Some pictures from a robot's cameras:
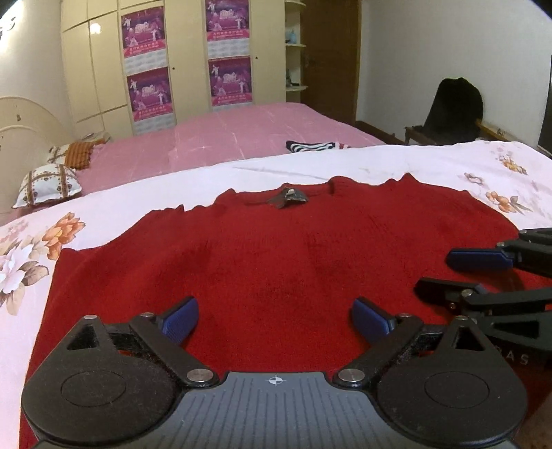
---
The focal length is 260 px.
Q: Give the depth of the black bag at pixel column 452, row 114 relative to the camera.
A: 179.9 cm
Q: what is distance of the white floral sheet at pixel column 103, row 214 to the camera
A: 27.0 cm
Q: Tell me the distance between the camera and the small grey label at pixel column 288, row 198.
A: 26.6 cm
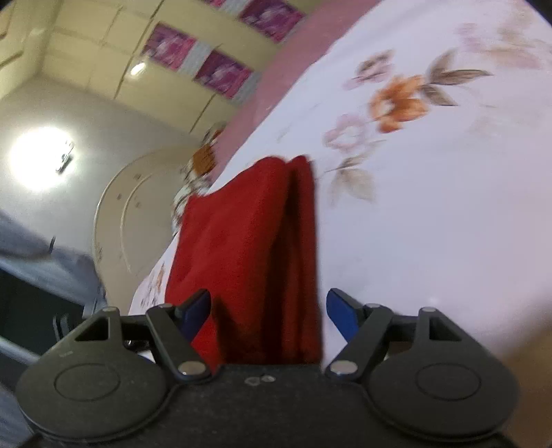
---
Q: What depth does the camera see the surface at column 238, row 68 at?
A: 213.2 cm
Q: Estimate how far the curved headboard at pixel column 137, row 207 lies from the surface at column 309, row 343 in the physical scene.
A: 193.2 cm
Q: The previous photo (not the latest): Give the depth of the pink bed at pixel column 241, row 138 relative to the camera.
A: 115.6 cm
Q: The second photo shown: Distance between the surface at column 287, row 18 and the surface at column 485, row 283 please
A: 263.2 cm
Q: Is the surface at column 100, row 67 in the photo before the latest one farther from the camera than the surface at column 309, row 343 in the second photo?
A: yep
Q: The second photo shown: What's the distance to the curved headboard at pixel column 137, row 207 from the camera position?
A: 173.7 cm
